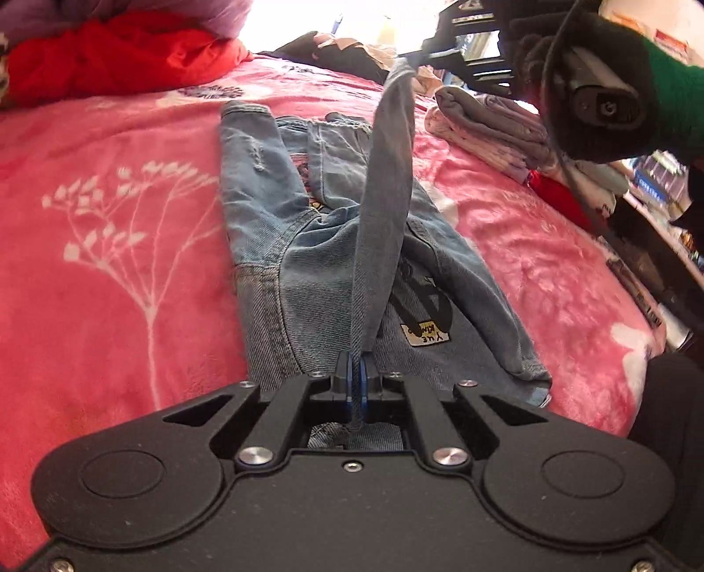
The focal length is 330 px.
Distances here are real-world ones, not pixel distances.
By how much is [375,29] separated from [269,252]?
3.592 metres

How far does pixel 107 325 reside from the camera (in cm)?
13.6

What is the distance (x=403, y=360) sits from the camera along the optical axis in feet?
0.594

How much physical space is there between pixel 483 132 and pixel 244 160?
492 millimetres

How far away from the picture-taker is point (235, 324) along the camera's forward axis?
170 millimetres

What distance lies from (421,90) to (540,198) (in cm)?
71.3

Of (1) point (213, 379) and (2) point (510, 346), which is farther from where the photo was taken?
(2) point (510, 346)

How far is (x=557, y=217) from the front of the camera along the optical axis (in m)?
0.538

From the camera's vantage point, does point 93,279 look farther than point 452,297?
No

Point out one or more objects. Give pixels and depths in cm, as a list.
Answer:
- jeans (281, 246): 19.7 cm
- bed (109, 272): 15.8 cm

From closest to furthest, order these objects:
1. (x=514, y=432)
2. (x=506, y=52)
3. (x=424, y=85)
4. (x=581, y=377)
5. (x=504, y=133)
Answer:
(x=514, y=432) → (x=506, y=52) → (x=581, y=377) → (x=504, y=133) → (x=424, y=85)

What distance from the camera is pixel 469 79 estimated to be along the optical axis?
0.774 ft

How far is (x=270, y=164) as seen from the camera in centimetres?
26.6

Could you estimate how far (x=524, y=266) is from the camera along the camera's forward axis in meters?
0.340

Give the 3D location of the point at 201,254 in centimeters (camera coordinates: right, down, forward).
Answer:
(-9.8, -1.9, 19.5)

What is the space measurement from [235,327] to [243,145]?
0.610 feet

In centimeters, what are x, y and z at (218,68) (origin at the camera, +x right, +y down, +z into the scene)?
(-25.7, -41.0, 48.9)

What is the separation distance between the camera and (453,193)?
0.398 meters
